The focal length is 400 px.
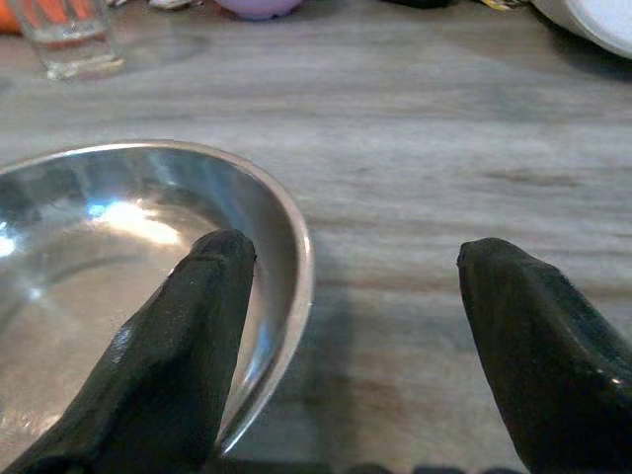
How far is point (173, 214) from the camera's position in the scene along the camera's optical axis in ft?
0.56

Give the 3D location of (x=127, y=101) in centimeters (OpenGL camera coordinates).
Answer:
(-12.6, 8.8, -26.7)

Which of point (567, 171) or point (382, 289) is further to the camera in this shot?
point (567, 171)

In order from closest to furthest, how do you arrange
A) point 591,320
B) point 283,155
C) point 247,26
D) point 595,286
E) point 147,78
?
1. point 591,320
2. point 595,286
3. point 283,155
4. point 147,78
5. point 247,26

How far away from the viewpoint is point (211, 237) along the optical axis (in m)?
0.10

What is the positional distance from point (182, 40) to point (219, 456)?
0.37 meters

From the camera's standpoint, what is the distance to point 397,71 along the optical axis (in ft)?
0.96

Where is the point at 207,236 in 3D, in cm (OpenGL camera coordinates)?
(-2.7, -0.1, -9.9)

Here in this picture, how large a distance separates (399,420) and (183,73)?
0.28m

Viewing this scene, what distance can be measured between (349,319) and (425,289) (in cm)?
3.0

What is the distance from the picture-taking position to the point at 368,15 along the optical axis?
0.40m

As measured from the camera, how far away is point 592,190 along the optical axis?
180mm

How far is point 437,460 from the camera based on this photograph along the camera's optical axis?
9.9 centimetres

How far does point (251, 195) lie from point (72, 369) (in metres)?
0.08

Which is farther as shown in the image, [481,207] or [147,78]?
[147,78]

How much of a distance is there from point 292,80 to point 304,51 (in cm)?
6.2

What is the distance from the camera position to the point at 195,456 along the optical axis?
0.07 m

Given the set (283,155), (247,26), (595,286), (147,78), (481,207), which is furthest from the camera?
(247,26)

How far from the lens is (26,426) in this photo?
0.12 meters

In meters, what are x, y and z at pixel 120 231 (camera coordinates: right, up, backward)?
(-0.084, 0.000, -0.171)

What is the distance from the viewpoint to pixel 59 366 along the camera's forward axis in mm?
131

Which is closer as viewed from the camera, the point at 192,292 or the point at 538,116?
the point at 192,292

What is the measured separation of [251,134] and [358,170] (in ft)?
0.23
